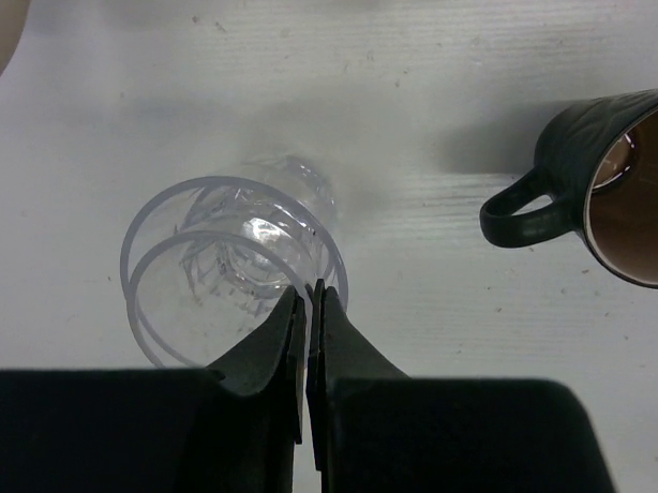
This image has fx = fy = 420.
By my estimate, the spot at pixel column 646, row 46 is 7.3 in from the camera.
The camera sees the spot at pixel column 55, row 149 at a depth of 9.1 in.
Seen from the camera, the spot at pixel column 524, row 9 lies at a depth of 7.3 in.
Relative to the camera, the spot at pixel column 326, row 146 sits at a depth of 8.5 in.
Measured from the camera, the spot at pixel column 503, row 283 is 9.3 in away.
The distance between the lens and the spot at pixel column 458, row 32 is 7.5 in.
The 3D distance between the spot at pixel column 646, row 46 and the spot at pixel column 503, row 283 comes to 5.1 in.
